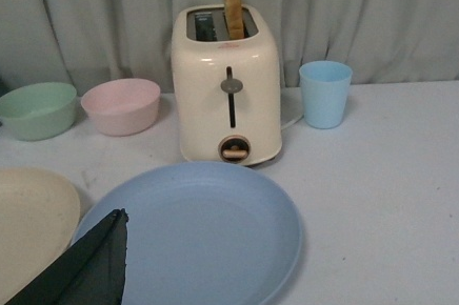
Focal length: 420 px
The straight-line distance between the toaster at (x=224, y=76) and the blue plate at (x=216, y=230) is 171 mm.
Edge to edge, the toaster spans 127 mm.
